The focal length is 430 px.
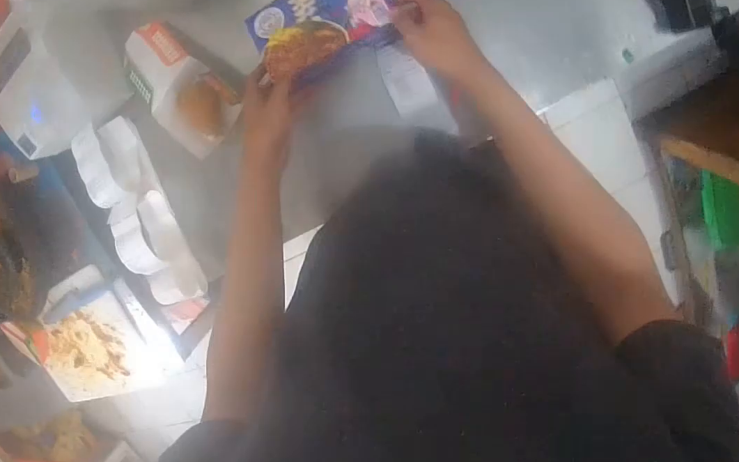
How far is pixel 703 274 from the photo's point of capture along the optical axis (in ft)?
3.586

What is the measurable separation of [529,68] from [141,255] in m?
0.631

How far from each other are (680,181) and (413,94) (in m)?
1.111

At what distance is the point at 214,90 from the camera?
1.821ft

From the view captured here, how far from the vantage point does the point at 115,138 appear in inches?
23.87

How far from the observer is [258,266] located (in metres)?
0.438

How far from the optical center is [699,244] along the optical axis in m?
1.073

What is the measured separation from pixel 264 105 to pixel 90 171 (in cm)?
32.8

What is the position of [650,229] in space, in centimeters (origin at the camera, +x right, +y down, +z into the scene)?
(113.0, 0.4, 144.8)

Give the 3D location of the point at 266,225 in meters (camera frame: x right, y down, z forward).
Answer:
(-0.109, -0.006, 0.448)

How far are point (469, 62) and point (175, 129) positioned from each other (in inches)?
16.79

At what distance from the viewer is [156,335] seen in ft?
2.582

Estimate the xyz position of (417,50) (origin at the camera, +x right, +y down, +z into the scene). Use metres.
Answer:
(0.052, -0.180, 0.404)

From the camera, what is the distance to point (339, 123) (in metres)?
0.622

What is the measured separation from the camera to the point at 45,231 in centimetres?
71.8

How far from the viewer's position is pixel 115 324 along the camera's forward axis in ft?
2.535
